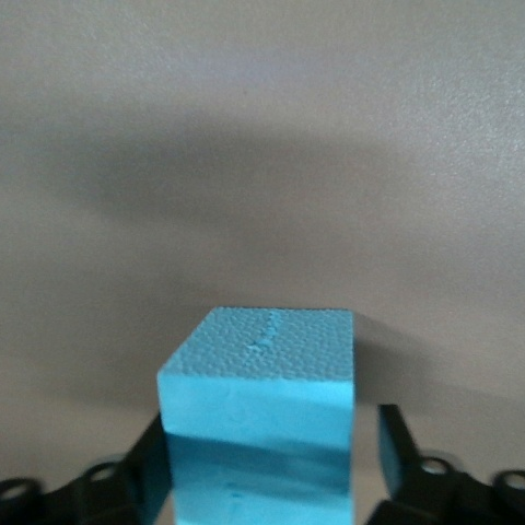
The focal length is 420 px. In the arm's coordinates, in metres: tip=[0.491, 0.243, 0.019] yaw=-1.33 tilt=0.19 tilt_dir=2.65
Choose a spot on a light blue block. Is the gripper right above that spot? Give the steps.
Light blue block: at (256, 391)
Where the gripper would land: (280, 418)
Offset right in the image ≈ 0.000 m
Offset up in the image ≈ 0.032 m
Image right, in the arm's axes = (cos(yaw), sin(yaw)) = (cos(-1.33), sin(-1.33)) = (0.238, -0.971)
Image up, in the arm's axes = (-sin(yaw), cos(yaw)) = (0.971, 0.238)
Move = offset right * image right + offset up * image up = 0.000 * (0.238, -0.971) + 0.032 * (0.971, 0.238) = (0.031, 0.008) m
Target = tip + move = (0.491, 0.243) + (0.031, 0.008) = (0.522, 0.251) m
Length of the move = sqrt(0.031^2 + 0.008^2) = 0.032 m
Lined up (within 0.02 m)? 0.032 >= 0.02, so no
